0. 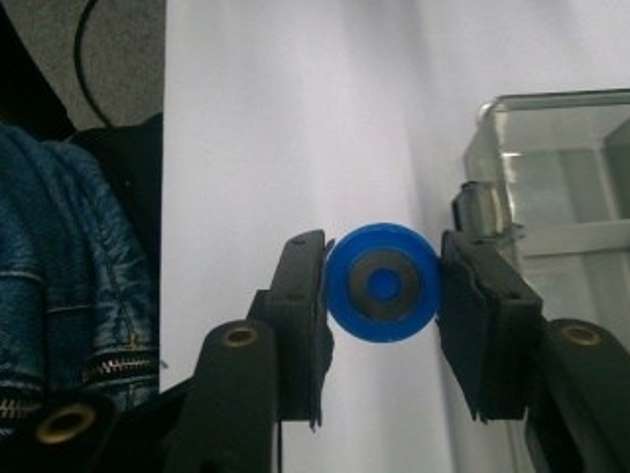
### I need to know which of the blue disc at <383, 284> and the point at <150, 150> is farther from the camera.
The point at <150, 150>.

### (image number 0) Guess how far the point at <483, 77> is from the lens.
19.5 centimetres.

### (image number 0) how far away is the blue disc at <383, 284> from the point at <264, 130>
12.6 centimetres.

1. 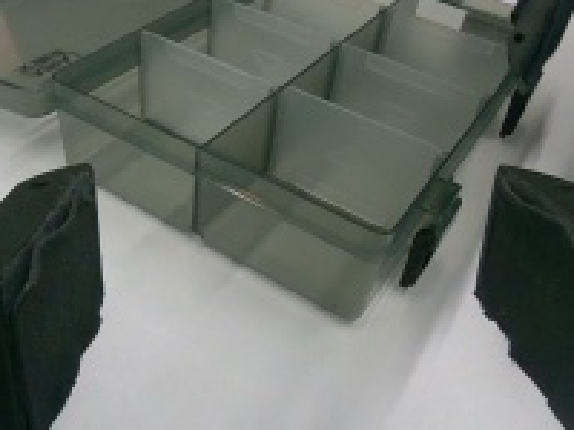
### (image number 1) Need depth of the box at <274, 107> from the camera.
22.8 centimetres.

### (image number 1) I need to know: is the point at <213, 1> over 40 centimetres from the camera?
No.

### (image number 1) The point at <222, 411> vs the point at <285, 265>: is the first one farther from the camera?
No.

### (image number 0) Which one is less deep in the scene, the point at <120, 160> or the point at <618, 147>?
The point at <618, 147>.

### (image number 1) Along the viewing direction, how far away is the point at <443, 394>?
18.8 centimetres.

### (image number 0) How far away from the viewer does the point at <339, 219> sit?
18.0 centimetres.

